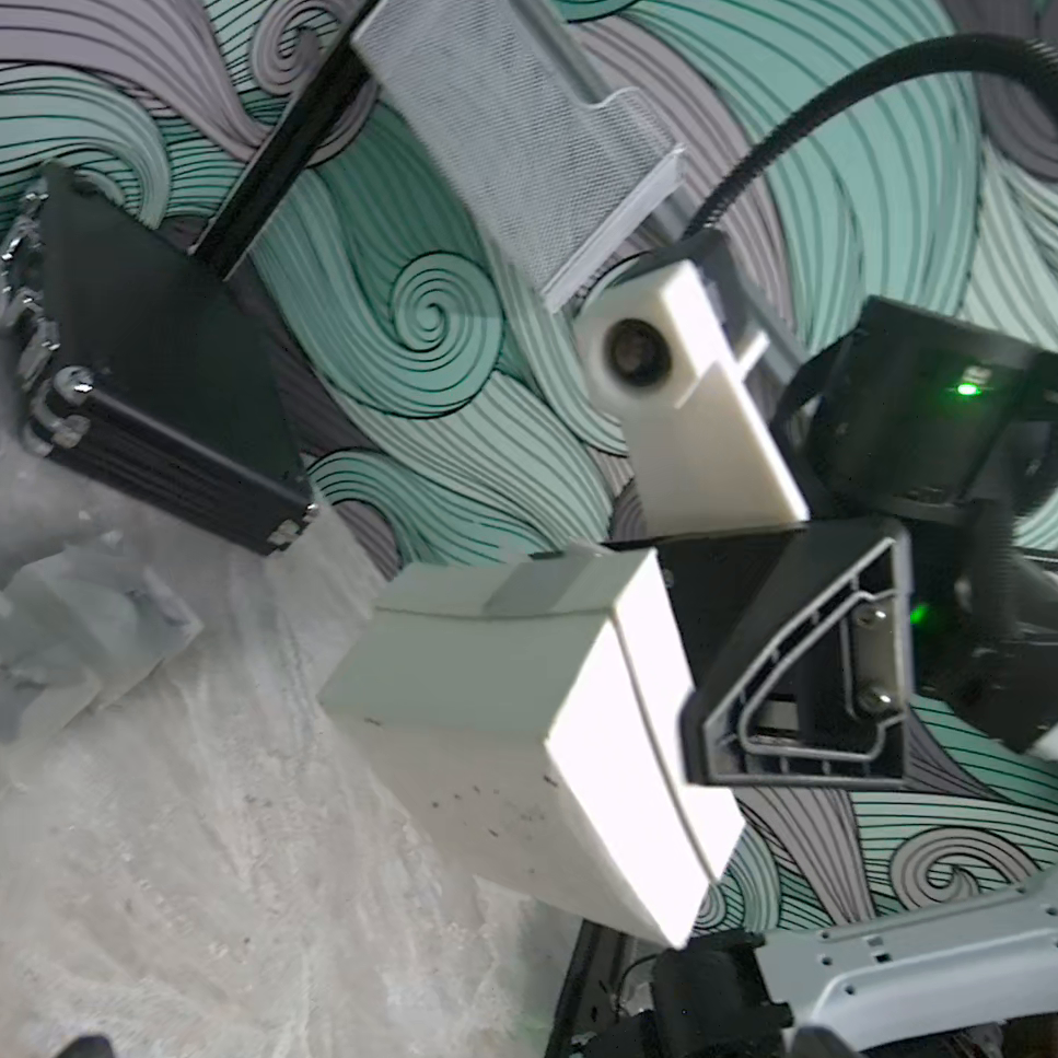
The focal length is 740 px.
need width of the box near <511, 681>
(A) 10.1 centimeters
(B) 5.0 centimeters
A

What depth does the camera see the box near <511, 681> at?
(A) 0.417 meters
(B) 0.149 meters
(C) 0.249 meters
B

